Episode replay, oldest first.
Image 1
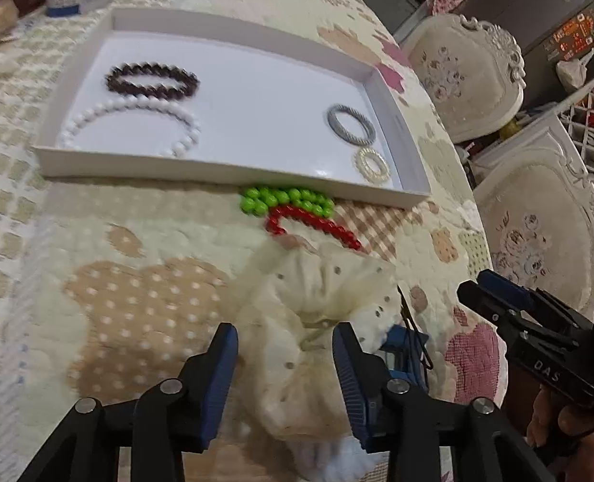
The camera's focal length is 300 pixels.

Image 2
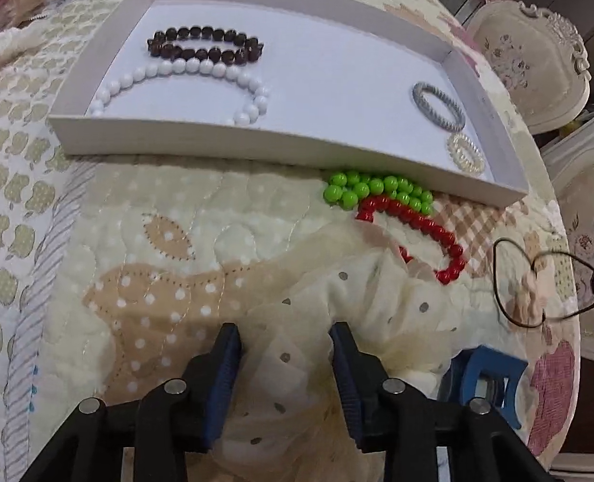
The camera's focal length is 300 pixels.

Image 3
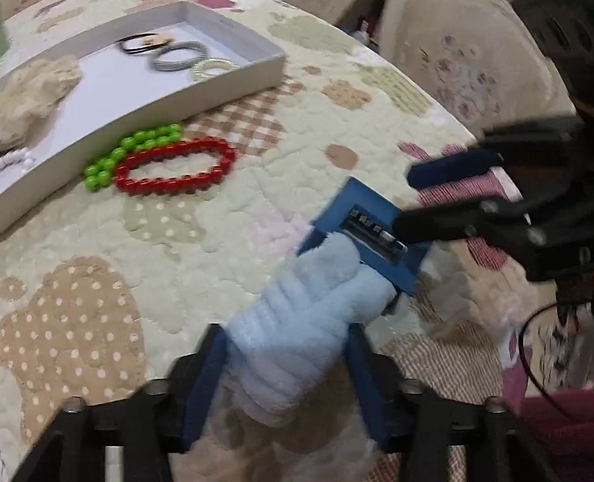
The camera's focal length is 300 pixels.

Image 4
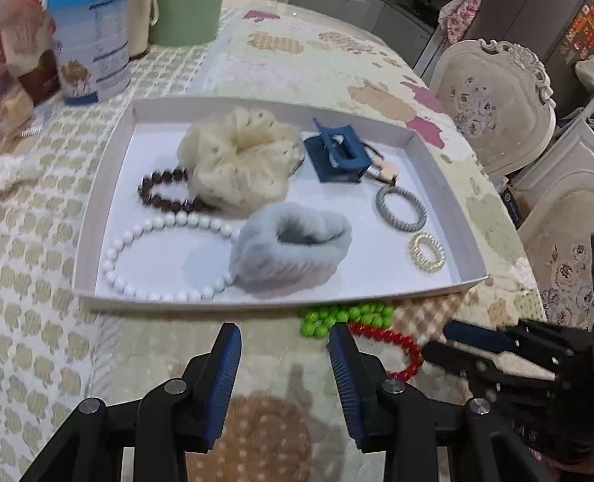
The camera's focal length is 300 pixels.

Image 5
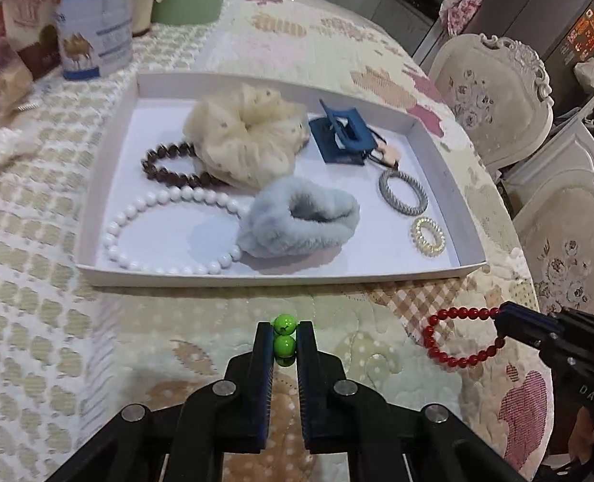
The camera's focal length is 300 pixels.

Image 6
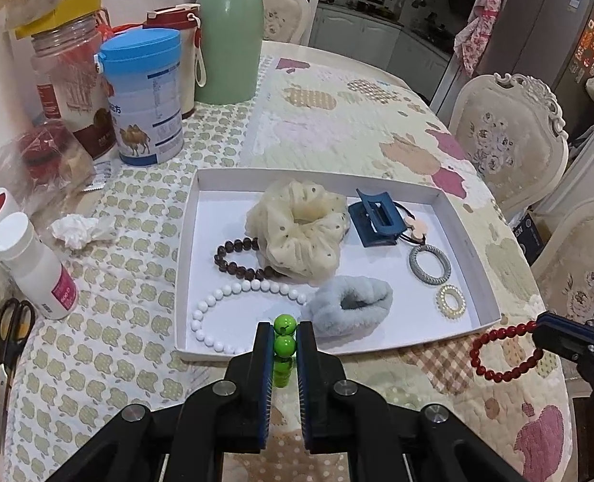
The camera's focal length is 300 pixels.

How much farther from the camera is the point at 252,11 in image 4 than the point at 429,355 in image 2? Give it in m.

0.460 m

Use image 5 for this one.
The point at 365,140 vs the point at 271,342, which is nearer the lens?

the point at 271,342

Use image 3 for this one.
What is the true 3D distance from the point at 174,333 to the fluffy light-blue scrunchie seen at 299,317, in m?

0.068 m

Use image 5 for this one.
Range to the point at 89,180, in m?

0.158 m

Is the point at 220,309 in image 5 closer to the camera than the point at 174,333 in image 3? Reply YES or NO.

NO

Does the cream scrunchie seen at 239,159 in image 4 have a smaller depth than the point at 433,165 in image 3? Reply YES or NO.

NO

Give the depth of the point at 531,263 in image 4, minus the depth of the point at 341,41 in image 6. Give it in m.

-2.100 m

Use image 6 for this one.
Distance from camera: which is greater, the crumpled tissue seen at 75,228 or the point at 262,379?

the crumpled tissue seen at 75,228

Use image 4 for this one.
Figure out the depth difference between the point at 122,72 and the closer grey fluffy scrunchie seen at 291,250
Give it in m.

0.104 m

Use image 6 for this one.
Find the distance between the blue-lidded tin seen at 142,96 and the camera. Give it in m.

0.278 m

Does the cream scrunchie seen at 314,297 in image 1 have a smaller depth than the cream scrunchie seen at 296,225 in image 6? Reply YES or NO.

YES

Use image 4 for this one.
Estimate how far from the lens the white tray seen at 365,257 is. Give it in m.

0.248 m

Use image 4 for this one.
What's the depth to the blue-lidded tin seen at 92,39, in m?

0.205 m

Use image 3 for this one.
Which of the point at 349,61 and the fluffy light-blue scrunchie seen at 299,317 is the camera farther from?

the point at 349,61

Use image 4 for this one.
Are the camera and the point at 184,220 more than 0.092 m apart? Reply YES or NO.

YES

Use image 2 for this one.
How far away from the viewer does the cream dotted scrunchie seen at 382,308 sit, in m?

0.118 m

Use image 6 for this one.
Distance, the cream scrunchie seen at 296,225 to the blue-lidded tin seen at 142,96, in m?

0.234 m

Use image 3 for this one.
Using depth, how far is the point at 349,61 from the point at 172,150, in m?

0.237 m

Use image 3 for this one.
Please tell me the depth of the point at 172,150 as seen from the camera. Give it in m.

0.176 m

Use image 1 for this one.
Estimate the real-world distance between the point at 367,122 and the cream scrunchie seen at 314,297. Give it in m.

0.231 m

